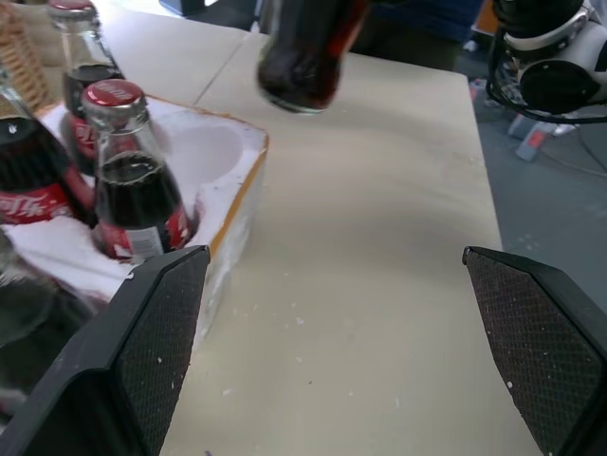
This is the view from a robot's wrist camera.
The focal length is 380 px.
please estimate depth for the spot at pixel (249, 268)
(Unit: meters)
About 0.332 m
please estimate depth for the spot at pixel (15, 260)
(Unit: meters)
About 0.137 m
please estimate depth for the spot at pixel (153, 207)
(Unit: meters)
About 0.212 m
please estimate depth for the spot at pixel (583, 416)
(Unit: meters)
About 0.061 m
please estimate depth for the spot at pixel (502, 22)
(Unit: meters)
About 0.306 m
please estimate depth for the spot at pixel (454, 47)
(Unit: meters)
About 0.745 m
